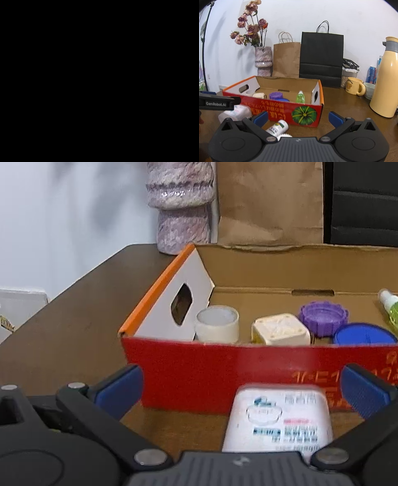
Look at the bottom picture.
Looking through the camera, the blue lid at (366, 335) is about 28.1 cm away.
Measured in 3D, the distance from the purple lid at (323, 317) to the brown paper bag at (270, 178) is 33.9 cm.
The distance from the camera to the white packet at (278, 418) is 17.4 cm.
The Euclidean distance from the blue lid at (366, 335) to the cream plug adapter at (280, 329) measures 9.4 cm.
